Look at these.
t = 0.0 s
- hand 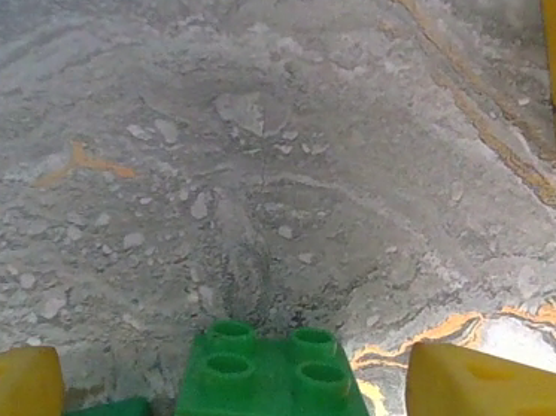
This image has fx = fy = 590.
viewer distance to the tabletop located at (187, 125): 11.8 centimeters
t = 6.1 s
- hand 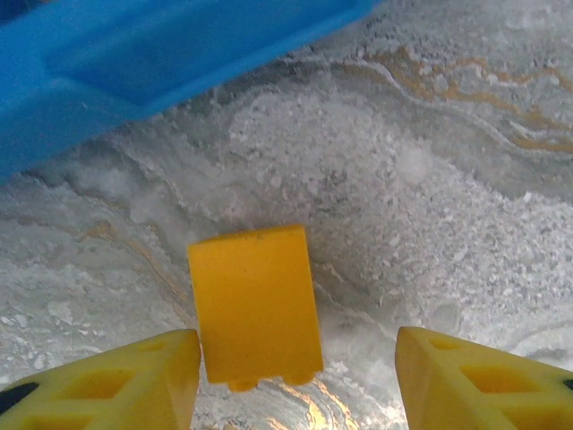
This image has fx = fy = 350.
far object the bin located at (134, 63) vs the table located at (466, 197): The table
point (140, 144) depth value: 12.5 centimeters
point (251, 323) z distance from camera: 9.3 centimeters
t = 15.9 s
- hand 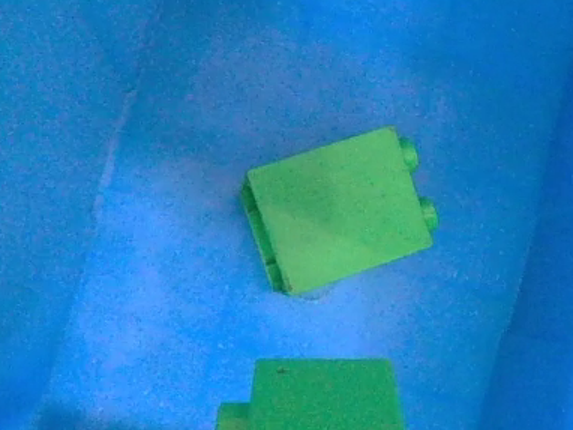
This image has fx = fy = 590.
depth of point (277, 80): 17.5 centimeters
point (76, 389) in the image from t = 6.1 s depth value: 6.6 centimeters
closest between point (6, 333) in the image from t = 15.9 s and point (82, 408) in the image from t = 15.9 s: Point (6, 333) in the image from t = 15.9 s
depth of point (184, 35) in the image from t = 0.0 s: 11.5 centimeters
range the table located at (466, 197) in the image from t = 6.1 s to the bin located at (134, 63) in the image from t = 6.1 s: 10.7 centimeters
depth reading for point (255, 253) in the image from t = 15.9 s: 16.9 centimeters
